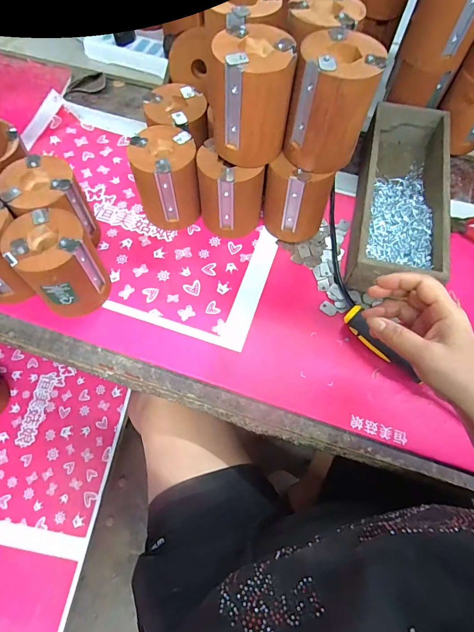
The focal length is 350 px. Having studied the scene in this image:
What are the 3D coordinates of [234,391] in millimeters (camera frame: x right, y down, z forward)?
(-3, 84, 394)

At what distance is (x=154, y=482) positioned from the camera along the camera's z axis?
42.2cm

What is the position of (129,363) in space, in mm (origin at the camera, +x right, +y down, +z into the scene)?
(-123, 54, 404)

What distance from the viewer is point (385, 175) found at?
519mm

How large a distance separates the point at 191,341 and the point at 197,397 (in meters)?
0.065

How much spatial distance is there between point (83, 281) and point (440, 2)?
51.3cm

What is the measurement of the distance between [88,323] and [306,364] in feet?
0.853

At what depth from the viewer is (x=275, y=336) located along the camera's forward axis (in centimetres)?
42.0

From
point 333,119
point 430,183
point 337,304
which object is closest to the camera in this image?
point 333,119

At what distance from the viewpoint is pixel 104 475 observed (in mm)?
564

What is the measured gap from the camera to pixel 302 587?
0.694ft

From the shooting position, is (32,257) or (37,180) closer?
(32,257)

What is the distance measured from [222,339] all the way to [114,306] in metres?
0.139

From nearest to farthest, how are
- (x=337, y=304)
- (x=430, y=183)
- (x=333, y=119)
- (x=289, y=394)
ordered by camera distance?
(x=333, y=119) < (x=289, y=394) < (x=337, y=304) < (x=430, y=183)

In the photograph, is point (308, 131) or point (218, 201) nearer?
point (308, 131)

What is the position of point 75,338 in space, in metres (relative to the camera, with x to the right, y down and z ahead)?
(-0.189, 0.026, 0.414)

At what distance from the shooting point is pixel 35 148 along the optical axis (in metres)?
0.534

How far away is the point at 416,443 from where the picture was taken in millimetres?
372

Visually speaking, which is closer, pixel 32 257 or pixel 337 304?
pixel 32 257

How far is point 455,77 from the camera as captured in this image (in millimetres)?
476

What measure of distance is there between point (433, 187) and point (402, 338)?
29.2 cm

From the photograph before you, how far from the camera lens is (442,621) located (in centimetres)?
16.2

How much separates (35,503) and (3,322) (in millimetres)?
313
